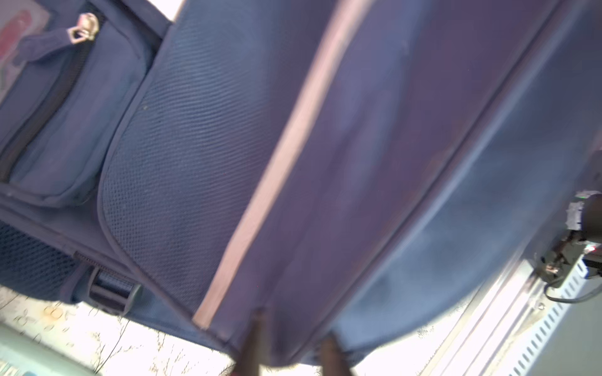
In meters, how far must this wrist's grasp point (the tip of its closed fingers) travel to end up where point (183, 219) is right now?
0.08

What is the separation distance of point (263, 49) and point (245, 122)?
0.04 meters

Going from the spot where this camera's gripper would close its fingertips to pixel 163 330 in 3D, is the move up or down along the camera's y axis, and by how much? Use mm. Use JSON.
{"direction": "down", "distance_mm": 49}

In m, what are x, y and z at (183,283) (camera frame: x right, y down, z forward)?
(-0.066, 0.049, 0.127)

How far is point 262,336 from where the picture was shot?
0.07 metres

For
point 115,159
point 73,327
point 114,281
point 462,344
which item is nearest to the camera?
point 115,159

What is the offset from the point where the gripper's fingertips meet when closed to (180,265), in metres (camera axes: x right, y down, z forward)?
(-0.067, -0.012, 0.034)

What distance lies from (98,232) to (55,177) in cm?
4.2

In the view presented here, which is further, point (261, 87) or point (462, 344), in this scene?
point (462, 344)

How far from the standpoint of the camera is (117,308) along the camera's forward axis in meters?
0.15

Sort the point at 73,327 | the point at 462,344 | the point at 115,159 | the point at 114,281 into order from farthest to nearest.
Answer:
the point at 462,344 → the point at 73,327 → the point at 114,281 → the point at 115,159

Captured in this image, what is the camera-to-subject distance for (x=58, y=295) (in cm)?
14.5

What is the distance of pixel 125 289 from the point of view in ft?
0.50

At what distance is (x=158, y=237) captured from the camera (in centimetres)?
12.8

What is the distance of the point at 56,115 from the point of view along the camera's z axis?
13.1 centimetres

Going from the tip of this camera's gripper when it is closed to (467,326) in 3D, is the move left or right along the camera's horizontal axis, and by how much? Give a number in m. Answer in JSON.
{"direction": "right", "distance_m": 0.231}

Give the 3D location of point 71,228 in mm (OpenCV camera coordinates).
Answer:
(-144, 19, 136)

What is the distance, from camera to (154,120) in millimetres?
127

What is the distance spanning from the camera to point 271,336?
0.351 feet

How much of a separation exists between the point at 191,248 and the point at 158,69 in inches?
4.11

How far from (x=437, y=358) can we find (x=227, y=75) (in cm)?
37.1

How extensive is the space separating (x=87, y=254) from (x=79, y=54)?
0.12m

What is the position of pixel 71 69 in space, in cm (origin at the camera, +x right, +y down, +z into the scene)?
(-13.6, -7.4, 12.9)

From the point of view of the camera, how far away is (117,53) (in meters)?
0.13

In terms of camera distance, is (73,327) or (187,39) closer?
(187,39)

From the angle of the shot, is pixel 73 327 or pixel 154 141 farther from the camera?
pixel 73 327

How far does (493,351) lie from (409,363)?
0.425ft
